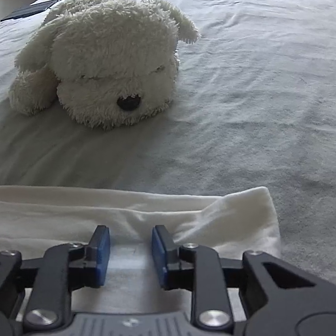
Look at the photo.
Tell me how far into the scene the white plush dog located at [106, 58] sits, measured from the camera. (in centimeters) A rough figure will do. The white plush dog located at [106, 58] appears at a camera distance of 23 centimeters.
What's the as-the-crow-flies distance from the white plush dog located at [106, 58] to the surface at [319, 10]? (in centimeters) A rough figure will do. From the white plush dog located at [106, 58] to the surface at [319, 10] it is 61 centimeters.
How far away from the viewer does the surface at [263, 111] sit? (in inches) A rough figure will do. Along the camera's viewing axis, the surface at [263, 111] is 10 inches out.
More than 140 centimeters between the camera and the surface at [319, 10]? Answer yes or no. no
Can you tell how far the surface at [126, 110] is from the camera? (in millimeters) The surface at [126, 110] is at a depth of 259 millimeters.
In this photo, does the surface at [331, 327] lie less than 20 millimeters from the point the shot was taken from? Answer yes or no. no
